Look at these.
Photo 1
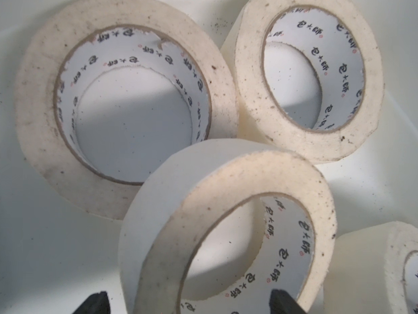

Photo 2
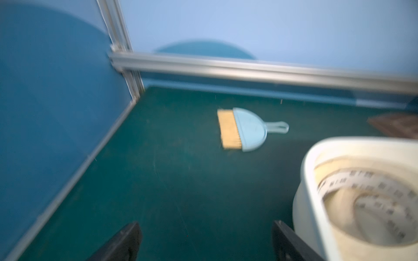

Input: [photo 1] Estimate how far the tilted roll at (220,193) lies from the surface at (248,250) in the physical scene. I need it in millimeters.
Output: 95 millimeters
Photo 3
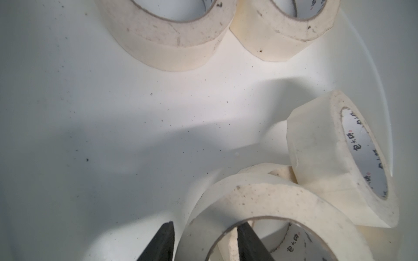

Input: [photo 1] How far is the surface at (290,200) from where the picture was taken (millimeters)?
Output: 112 millimeters
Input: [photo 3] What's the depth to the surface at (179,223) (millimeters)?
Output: 137 millimeters
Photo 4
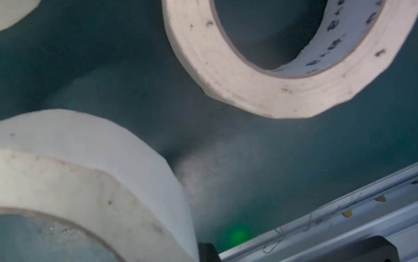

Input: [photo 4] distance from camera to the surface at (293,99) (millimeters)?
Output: 122 millimeters
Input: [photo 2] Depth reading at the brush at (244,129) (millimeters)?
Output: 308 millimeters
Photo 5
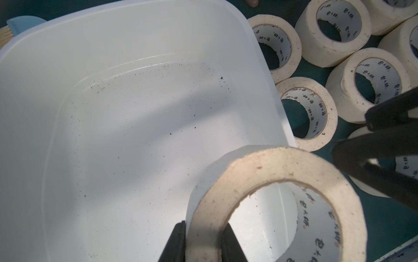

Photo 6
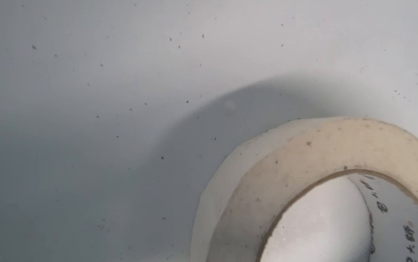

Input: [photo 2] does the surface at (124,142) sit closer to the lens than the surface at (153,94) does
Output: yes
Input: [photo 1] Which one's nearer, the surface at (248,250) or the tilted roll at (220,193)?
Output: the tilted roll at (220,193)
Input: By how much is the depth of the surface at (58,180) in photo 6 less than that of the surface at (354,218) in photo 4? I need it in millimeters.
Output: 86 millimeters
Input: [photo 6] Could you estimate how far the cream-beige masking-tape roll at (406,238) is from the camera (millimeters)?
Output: 120 millimeters
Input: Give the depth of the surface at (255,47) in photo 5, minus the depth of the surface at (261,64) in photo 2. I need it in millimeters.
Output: -186 millimeters
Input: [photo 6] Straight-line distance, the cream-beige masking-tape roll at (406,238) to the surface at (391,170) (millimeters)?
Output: 41 millimeters
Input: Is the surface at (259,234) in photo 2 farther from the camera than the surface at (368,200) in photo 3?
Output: yes
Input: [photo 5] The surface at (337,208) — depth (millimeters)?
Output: 80 millimeters
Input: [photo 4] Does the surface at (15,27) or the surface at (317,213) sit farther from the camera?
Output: the surface at (317,213)
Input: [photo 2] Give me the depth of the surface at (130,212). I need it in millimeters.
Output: 210 millimeters
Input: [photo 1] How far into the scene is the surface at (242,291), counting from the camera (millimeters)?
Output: 146 millimeters
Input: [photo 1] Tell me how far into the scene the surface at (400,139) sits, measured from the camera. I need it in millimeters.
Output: 183 millimeters
